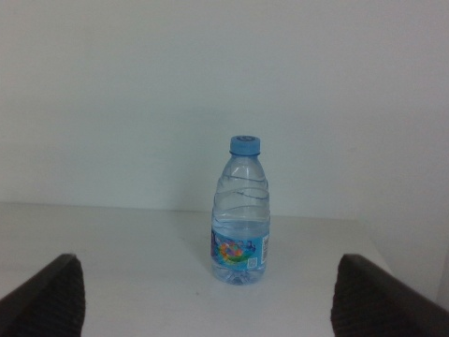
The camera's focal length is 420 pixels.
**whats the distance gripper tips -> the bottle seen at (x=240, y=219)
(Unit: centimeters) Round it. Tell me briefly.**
The gap between the jaw tips and the bottle seen at (x=240, y=219) is about 34 centimeters.

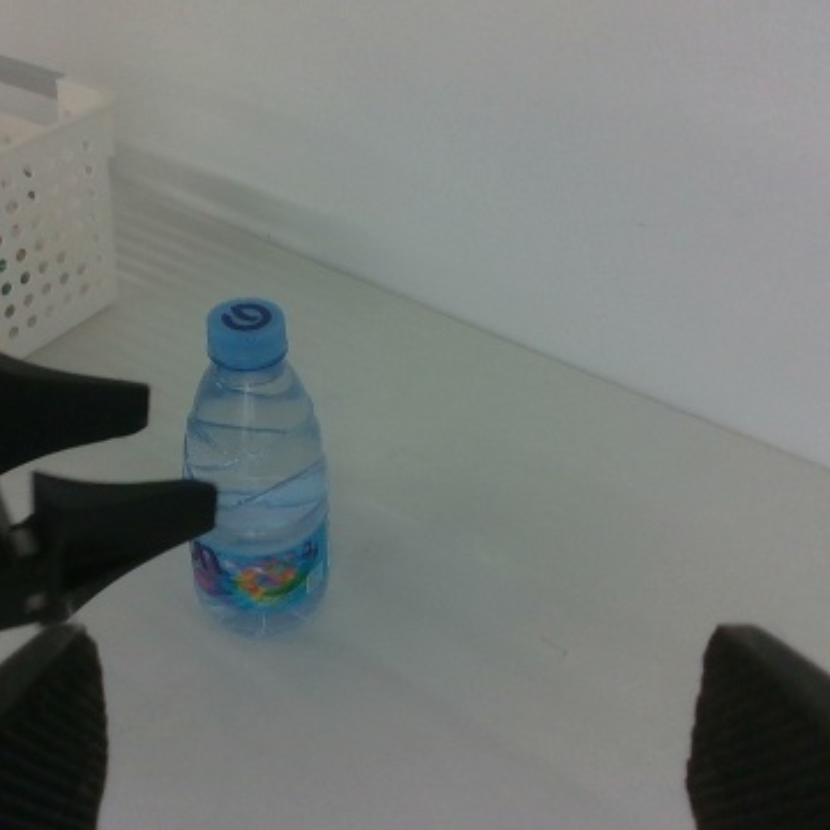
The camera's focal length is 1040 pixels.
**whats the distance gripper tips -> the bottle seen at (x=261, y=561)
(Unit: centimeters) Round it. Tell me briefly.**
The gap between the jaw tips and the bottle seen at (x=261, y=561) is about 33 centimeters.

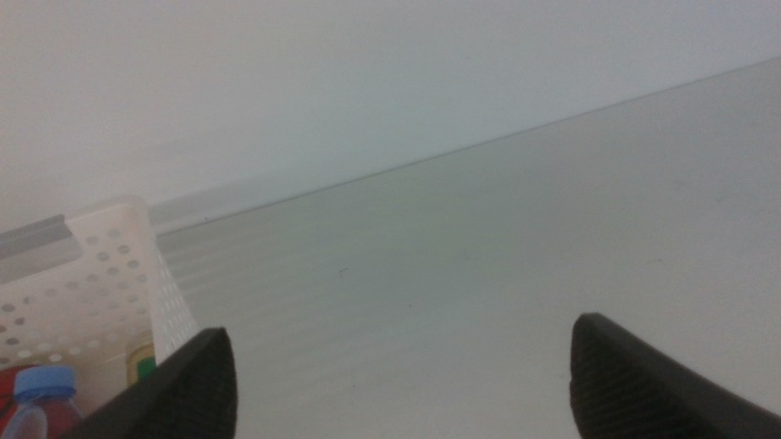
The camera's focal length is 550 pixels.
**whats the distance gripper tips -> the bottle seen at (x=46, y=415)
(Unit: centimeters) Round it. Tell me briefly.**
The gap between the jaw tips and the bottle seen at (x=46, y=415) is about 29 centimeters.

